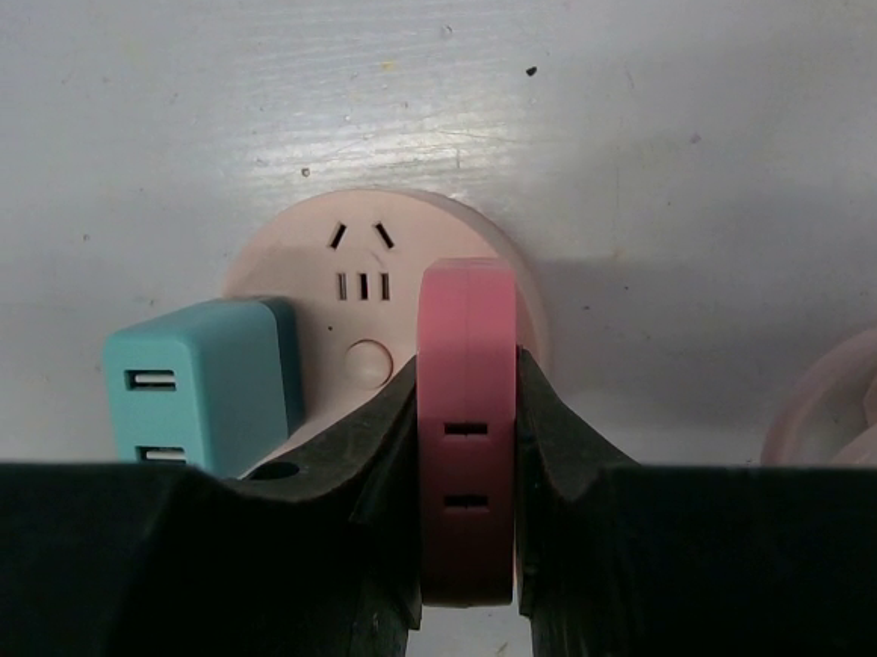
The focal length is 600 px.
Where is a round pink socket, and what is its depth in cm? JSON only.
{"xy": [362, 310], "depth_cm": 17.9}
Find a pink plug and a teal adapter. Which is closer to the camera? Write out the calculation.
Pink plug: at (467, 432), depth: about 10.2 cm
Teal adapter: at (198, 384), depth: about 13.8 cm
Depths: 10.2 < 13.8
Closer to the camera: pink plug
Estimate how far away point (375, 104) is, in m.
0.19
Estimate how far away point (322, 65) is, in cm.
18.8
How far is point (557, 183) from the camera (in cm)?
18.3
